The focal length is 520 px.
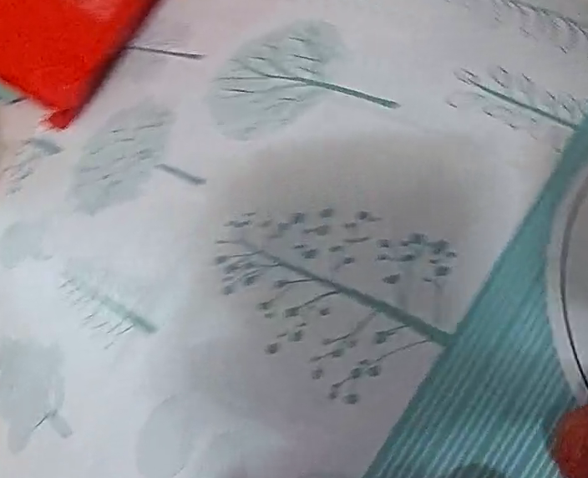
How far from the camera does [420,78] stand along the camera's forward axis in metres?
0.271

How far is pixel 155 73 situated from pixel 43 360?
0.210 meters

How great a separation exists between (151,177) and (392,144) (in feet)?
0.482

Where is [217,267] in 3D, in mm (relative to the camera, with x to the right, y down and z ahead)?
(-39, 14, 263)

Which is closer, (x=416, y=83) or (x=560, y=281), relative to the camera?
(x=560, y=281)

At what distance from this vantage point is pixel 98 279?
0.966 feet

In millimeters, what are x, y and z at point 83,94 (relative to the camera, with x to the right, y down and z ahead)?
(-165, -120, 369)

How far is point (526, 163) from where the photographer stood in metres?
0.227

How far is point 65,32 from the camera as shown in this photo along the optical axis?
0.339m

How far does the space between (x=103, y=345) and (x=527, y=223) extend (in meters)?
0.229

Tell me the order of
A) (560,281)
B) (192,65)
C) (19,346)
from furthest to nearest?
(192,65) → (19,346) → (560,281)

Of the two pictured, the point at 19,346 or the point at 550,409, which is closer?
the point at 550,409

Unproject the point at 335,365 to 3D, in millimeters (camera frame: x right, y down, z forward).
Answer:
(18, 55, 218)

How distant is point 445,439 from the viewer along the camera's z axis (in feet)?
0.615

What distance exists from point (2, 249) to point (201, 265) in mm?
199

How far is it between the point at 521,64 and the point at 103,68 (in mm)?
310

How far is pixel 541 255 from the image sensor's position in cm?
20.6

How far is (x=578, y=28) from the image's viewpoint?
0.836ft

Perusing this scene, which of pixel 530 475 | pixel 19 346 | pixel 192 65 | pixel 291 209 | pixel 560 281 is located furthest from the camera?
pixel 192 65

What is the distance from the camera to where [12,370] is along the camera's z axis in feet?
0.982

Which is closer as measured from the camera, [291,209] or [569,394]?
[569,394]

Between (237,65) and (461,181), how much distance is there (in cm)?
17.4

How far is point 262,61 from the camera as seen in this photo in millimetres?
321
